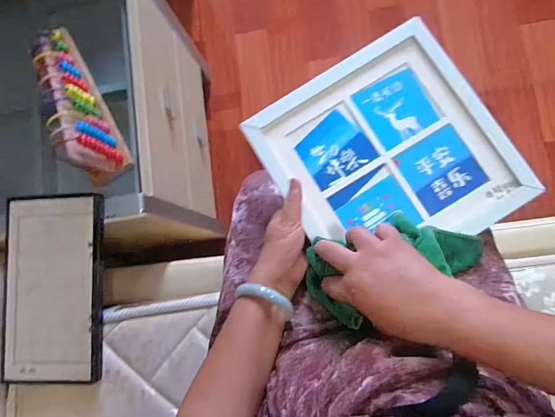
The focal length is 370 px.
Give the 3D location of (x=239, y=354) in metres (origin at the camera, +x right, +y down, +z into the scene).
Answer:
(-0.041, 0.160, 0.408)

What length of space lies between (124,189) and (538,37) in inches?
46.88

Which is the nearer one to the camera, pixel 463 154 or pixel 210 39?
pixel 463 154

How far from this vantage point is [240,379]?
0.399 m

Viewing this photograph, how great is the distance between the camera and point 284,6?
1177mm

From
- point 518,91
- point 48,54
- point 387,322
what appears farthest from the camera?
point 518,91

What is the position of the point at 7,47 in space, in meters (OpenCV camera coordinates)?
(-0.578, -0.344, 0.814)

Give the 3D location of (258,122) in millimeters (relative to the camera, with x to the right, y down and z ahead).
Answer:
(-25, -114, 500)

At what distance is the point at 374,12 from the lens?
1116 mm

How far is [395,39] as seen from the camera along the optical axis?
19.61 inches

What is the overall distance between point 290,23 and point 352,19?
190 millimetres

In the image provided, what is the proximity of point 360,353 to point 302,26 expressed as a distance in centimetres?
105.5

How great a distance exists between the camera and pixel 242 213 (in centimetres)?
55.2

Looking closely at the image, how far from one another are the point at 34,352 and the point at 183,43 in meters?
0.723

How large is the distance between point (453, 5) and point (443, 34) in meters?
0.077

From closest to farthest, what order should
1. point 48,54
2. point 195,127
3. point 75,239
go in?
point 75,239 < point 48,54 < point 195,127

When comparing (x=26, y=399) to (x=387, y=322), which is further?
(x=26, y=399)

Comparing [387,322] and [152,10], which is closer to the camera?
[387,322]

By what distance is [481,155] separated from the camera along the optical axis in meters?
0.477

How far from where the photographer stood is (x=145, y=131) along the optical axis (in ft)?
2.204

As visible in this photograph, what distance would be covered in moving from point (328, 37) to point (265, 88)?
23.9 cm

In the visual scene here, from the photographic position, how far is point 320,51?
1115 millimetres

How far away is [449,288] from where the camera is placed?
334 mm
